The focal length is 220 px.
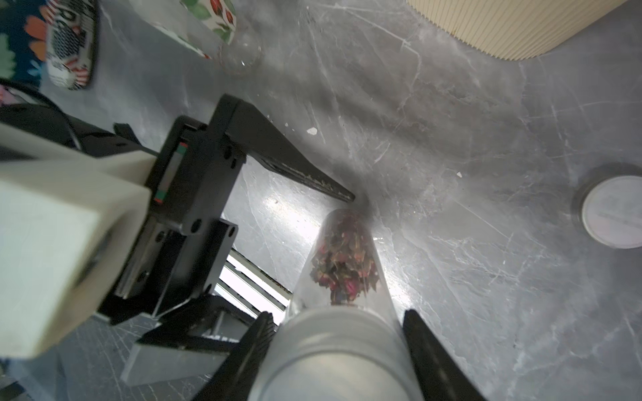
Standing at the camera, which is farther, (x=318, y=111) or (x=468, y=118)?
(x=318, y=111)

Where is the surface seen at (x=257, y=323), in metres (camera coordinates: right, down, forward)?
(-0.032, 0.051, 0.096)

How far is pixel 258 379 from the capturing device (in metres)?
0.077

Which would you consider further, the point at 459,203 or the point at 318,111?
the point at 318,111

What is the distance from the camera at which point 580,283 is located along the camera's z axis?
0.226 metres

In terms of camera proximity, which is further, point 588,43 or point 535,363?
point 535,363

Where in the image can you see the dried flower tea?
(343, 264)

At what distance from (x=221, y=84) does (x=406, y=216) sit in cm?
29.3

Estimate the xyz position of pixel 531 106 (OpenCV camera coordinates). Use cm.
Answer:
(20.1, -8.3, 22.6)

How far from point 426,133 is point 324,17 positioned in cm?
17.7

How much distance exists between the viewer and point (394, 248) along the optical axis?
0.269m

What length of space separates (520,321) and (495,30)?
274 millimetres

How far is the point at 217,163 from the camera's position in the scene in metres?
0.118

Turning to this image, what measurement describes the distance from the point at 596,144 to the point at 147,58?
0.562 m

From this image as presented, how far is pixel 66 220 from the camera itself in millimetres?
48

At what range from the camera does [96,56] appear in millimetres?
357

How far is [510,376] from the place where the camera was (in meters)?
0.248

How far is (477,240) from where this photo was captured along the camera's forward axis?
246mm
